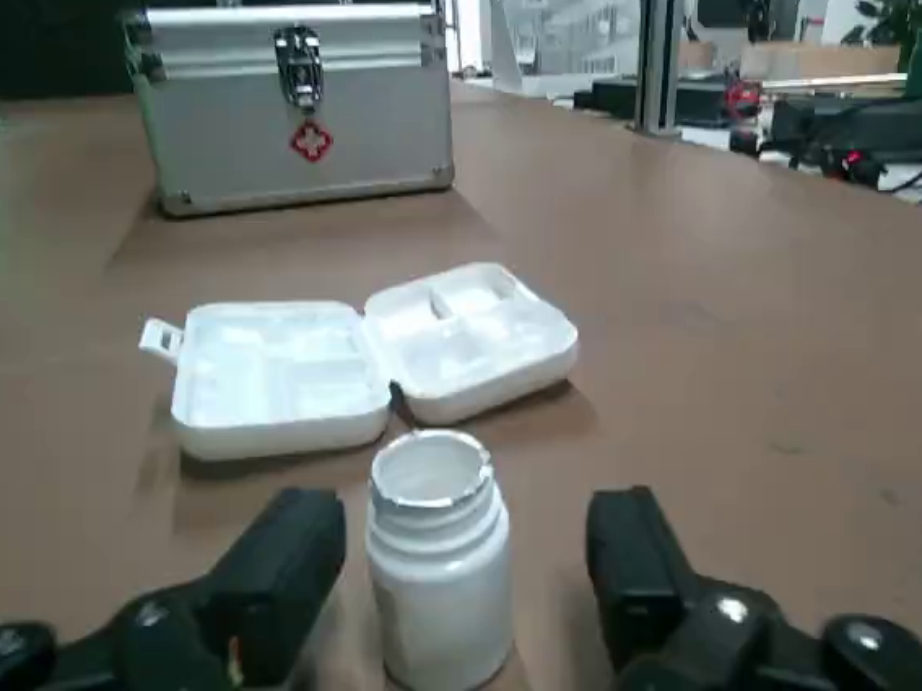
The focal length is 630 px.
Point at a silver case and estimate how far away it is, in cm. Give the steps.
Position in the image: (221, 121)
Edge pixels: (143, 115), (448, 86)
Size in the image = √((448 − 143)² + (115 − 86)²) = 306 px
Real size ≈ 24.1 cm
Depth = focal length × real size / size in the image = 630 × 24.1 / 306 = 49.6 cm
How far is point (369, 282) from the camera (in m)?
0.385
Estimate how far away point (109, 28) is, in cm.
152.6
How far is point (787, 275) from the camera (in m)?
0.375
